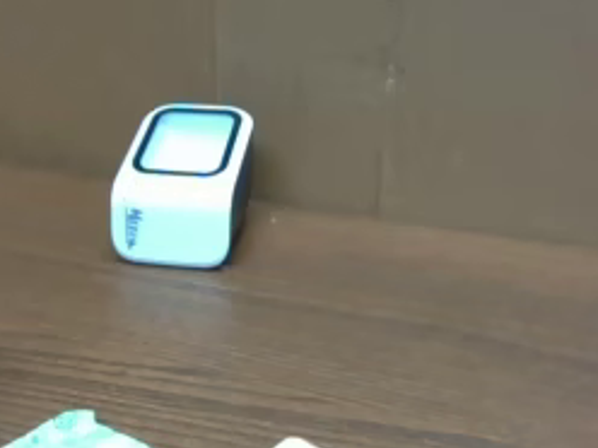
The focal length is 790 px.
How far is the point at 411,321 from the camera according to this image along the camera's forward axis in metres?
0.512

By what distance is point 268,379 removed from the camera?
0.447 m

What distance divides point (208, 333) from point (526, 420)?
7.60 inches

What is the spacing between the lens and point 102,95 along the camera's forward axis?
0.716m

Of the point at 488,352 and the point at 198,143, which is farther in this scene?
the point at 198,143

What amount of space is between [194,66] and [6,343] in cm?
30.4

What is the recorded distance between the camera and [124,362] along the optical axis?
45.8 cm

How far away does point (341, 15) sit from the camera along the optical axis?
0.614 metres

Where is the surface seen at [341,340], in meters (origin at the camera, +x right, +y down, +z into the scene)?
(0.025, 0.072, 0.488)

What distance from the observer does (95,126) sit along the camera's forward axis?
73.4 centimetres

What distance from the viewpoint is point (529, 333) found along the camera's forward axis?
0.501 m

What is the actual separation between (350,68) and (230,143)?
118 millimetres

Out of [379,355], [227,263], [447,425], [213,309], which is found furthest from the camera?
[227,263]

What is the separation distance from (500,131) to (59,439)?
40.4cm

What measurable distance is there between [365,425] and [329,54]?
1.059ft

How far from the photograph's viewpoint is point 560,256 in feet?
1.981

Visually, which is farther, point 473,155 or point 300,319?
point 473,155

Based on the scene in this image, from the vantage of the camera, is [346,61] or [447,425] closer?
[447,425]

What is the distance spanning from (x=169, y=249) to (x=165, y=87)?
0.190 metres

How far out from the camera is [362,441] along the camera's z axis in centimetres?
40.1

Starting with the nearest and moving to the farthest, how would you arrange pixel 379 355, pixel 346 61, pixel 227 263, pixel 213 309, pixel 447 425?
pixel 447 425 < pixel 379 355 < pixel 213 309 < pixel 227 263 < pixel 346 61

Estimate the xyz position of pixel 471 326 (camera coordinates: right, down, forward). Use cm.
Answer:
(10.8, 6.5, 50.8)

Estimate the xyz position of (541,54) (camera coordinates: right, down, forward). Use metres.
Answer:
(0.171, -0.121, 0.577)
